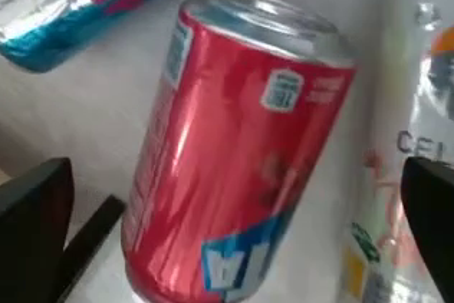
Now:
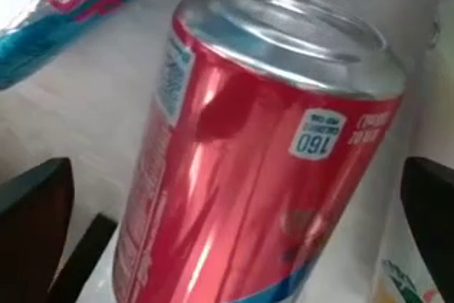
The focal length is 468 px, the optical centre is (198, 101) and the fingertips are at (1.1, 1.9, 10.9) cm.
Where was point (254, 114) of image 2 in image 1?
[237, 75]
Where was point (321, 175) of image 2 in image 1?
[287, 126]
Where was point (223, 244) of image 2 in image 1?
[211, 188]
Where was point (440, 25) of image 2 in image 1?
[384, 24]
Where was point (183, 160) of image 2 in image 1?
[181, 115]
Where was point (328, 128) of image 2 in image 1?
[290, 86]
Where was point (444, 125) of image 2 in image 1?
[388, 96]
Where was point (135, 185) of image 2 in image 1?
[144, 151]
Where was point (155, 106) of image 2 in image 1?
[163, 79]
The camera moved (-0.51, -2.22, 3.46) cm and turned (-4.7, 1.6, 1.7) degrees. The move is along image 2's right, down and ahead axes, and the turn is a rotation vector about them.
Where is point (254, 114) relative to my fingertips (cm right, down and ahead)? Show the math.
Match in image 1: (237, 75)
Lens distortion: small
With the camera's turn undone = (237, 75) rotated by (4.7, -1.6, -1.7) degrees = (223, 35)
Parallax in y = 35 − 114 = -79 px
Pixels from centre = 35 − 101 = -66 px
Depth = (focal length × move down − pixels from centre × move ahead) ÷ parallax = (468 × (-2.22) − (-66) × 3.46) ÷ (-79) = (-1038.96 − (-228.36)) ÷ (-79) = -810.6 ÷ (-79) = 10.3 cm
Right of the camera = (x − centre x) × depth ÷ focal length = (254 − 198) × 10.3 ÷ 468 = 1.2 cm
Down from the camera = (y − centre y) × depth ÷ focal length = (114 − 101) × 10.3 ÷ 468 = 0.3 cm
Offset = (right, down, depth) − fingertips = (1.2, 0.3, 10.3) − (1.1, 1.9, 10.9) = (0.1, -1.6, -0.6) cm
Would closing now pinch that exact spot? maybe
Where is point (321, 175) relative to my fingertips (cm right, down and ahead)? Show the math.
Match in image 1: (287, 126)
Lens distortion: small
With the camera's turn undone = (287, 126) rotated by (4.7, -1.6, -1.7) degrees = (274, 85)
Parallax in y = 85 − 175 = -90 px
Pixels from centre = 85 − 101 = -16 px
Depth = (focal length × move down − pixels from centre × move ahead) ÷ parallax = (468 × (-2.22) − (-16) × 3.46) ÷ (-90) = (-1038.96 − (-55.36)) ÷ (-90) = -983.6 ÷ (-90) = 10.9 cm
Right of the camera = (x − centre x) × depth ÷ focal length = (321 − 198) × 10.9 ÷ 468 = 2.9 cm
Down from the camera = (y − centre y) × depth ÷ focal length = (175 − 101) × 10.9 ÷ 468 = 1.7 cm
Offset = (right, down, depth) − fingertips = (2.9, 1.7, 10.9) − (1.1, 1.9, 10.9) = (1.8, -0.2, 0.0) cm
Would closing now pinch that exact spot? yes
